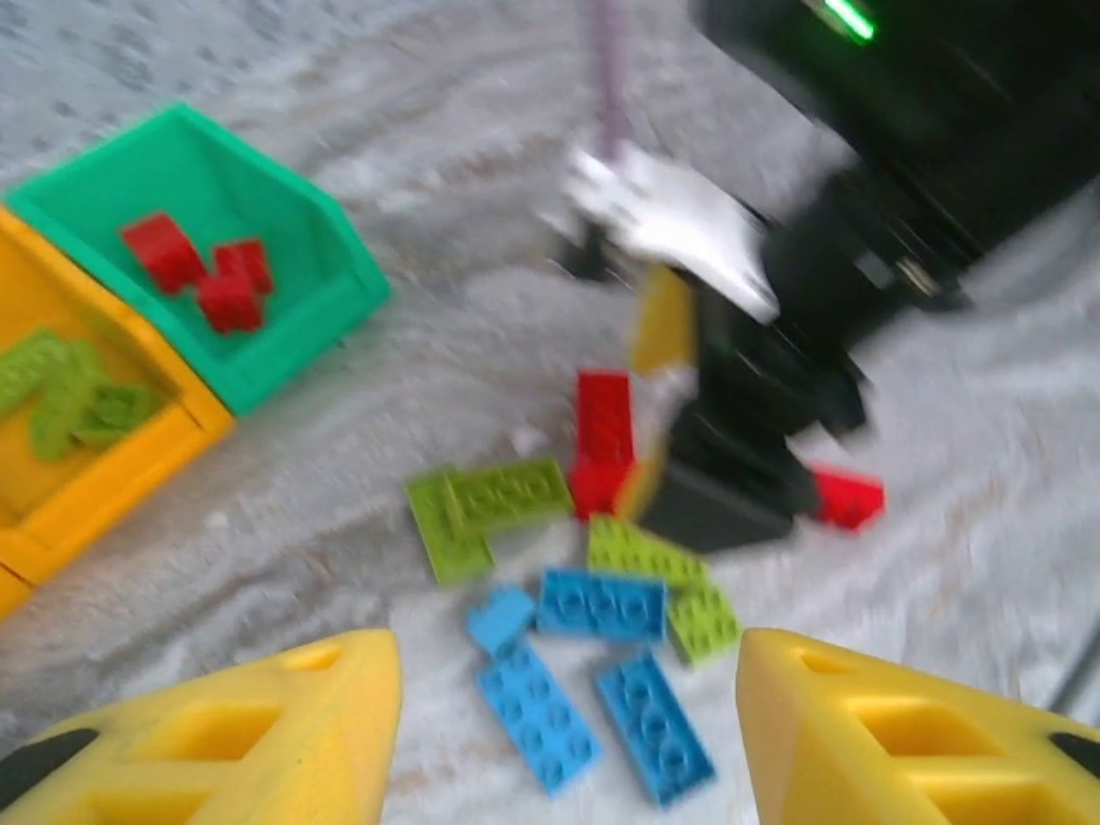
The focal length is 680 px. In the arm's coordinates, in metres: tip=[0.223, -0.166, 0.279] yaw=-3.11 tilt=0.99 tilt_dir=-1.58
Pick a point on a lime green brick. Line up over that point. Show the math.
Lime green brick: pixel (459, 559)
Where the gripper would land: (536, 773)
Error right in the picture ≈ -0.043 m
Error up in the picture ≈ 0.102 m
Picture right, in the arm's axes = (cos(yaw), sin(yaw)) = (cos(-3.11), sin(-3.11)) = (-1.000, -0.032)
Picture up, in the arm's axes = (-sin(yaw), cos(yaw)) = (0.032, -1.000)
Move = error right × picture right + error up × picture up = -0.043 × (-1.000, -0.032) + 0.102 × (0.032, -1.000) = (0.046, -0.101) m
Goal = tip + move = (0.223, -0.166) + (0.046, -0.101) = (0.269, -0.267) m
Distance to move = √(0.046² + (-0.101)²) = 0.111 m
Lined up before the move (within 0.02 m)? 0.111 ≥ 0.02, so no
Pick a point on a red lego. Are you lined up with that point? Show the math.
Red lego: pixel (155, 239)
Where the gripper would land: (536, 773)
Error right in the picture ≈ -0.247 m
Error up in the picture ≈ 0.295 m
Picture right, in the arm's axes = (cos(yaw), sin(yaw)) = (cos(-3.11), sin(-3.11)) = (-1.000, -0.032)
Picture up, in the arm's axes = (-sin(yaw), cos(yaw)) = (0.032, -1.000)
Move = error right × picture right + error up × picture up = -0.247 × (-1.000, -0.032) + 0.295 × (0.032, -1.000) = (0.256, -0.287) m
Goal = tip + move = (0.223, -0.166) + (0.256, -0.287) = (0.479, -0.453) m
Distance to move = √(0.256² + (-0.287)²) = 0.385 m
Lined up (within 0.02 m)? 0.385 ≥ 0.02, so no
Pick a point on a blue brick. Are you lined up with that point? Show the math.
Blue brick: pixel (666, 751)
Where the gripper would land: (536, 773)
Error right in the picture ≈ 0.060 m
Error up in the picture ≈ 0.009 m
Picture right, in the arm's axes = (cos(yaw), sin(yaw)) = (cos(-3.11), sin(-3.11)) = (-1.000, -0.032)
Picture up, in the arm's axes = (-sin(yaw), cos(yaw)) = (0.032, -1.000)
Move = error right × picture right + error up × picture up = 0.060 × (-1.000, -0.032) + 0.009 × (0.032, -1.000) = (-0.060, -0.011) m
Goal = tip + move = (0.223, -0.166) + (-0.060, -0.011) = (0.163, -0.177) m
Distance to move = √((-0.060)² + (-0.011)²) = 0.061 m
Lined up (within 0.02 m)? 0.061 ≥ 0.02, so no
